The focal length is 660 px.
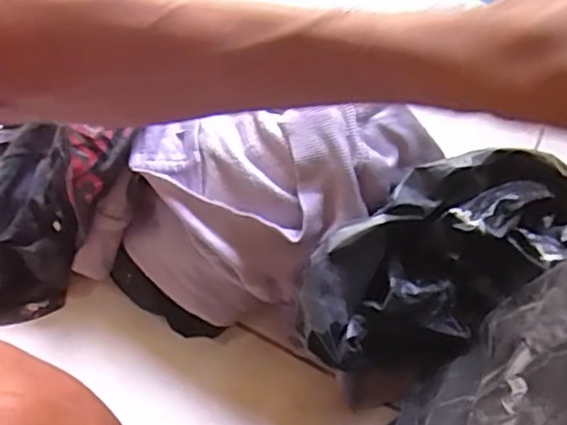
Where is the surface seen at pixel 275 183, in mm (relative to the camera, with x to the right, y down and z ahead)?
(-6, -23, 524)

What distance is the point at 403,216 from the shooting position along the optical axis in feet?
1.643

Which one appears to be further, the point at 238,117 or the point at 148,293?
the point at 148,293

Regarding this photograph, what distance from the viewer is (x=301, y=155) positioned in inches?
19.96

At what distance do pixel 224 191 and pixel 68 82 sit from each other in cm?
26.9

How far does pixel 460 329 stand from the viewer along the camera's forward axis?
1.724 ft

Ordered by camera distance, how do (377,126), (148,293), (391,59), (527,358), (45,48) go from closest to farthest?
(391,59) < (45,48) < (527,358) < (377,126) < (148,293)

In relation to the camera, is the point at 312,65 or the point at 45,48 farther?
the point at 45,48

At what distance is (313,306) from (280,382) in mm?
147

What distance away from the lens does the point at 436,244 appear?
525 mm

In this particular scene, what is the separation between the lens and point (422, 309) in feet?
1.669

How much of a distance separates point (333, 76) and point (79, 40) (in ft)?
0.333

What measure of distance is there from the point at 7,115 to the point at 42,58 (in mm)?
43

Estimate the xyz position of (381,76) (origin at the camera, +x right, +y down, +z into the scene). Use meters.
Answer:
(0.035, -0.049, 0.235)

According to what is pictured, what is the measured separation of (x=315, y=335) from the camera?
1.576ft

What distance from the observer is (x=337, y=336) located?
0.489 m

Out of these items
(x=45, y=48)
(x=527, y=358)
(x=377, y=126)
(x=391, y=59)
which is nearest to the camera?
(x=391, y=59)

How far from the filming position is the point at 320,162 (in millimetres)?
510

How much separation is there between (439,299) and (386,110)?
0.502ft

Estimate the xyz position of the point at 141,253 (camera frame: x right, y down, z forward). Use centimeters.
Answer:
(-12.9, 3.8, 59.8)

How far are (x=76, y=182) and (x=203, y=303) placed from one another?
0.150 meters

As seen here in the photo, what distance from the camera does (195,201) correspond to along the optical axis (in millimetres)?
536
